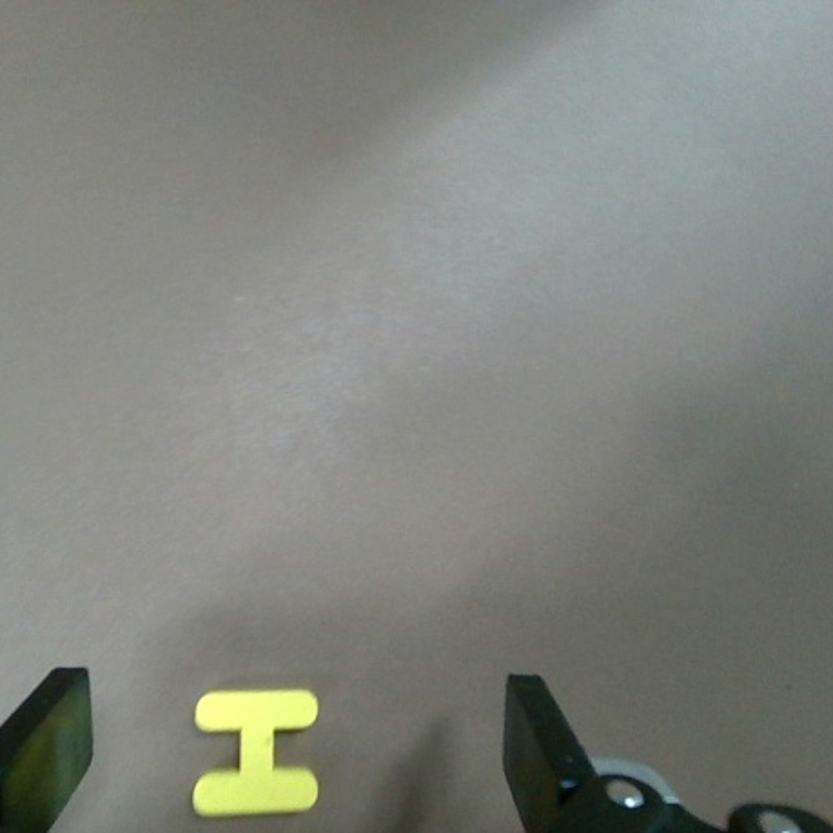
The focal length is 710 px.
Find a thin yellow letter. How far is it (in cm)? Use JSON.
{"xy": [258, 752], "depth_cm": 18.1}
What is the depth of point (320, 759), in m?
0.19
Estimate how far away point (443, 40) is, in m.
0.24
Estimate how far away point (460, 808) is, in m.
0.19
